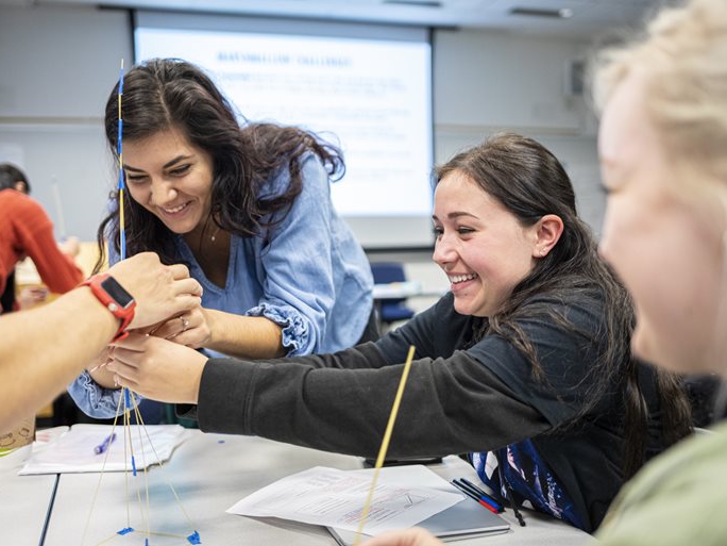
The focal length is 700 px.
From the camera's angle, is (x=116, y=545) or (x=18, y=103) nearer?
(x=116, y=545)

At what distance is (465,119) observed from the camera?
606 cm

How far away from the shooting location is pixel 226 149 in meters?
1.54

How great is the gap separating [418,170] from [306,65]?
4.06 feet

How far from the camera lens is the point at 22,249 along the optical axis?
291 centimetres

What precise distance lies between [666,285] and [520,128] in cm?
593

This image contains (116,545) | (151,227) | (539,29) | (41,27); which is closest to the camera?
(116,545)

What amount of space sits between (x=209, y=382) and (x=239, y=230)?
0.55 meters

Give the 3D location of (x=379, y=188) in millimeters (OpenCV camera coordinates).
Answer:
(134, -688, 5741)

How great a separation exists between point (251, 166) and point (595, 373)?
874 millimetres

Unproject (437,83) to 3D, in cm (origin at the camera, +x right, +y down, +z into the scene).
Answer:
(63, -161, 596)

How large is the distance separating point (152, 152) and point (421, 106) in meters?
4.59

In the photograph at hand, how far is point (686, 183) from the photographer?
1.78 ft

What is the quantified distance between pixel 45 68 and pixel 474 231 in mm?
4719

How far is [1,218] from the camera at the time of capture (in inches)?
109

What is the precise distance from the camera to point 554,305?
1142 mm

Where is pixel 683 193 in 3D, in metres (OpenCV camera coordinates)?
(0.25, -0.06, 0.54)

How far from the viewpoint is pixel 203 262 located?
5.63 feet

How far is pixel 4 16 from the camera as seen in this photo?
16.3 ft

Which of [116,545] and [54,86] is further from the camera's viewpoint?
[54,86]

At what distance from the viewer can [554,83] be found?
20.8ft

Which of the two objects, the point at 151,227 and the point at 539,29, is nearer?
the point at 151,227

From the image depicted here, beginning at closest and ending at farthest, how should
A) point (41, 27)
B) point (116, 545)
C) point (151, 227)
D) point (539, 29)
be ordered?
point (116, 545), point (151, 227), point (41, 27), point (539, 29)
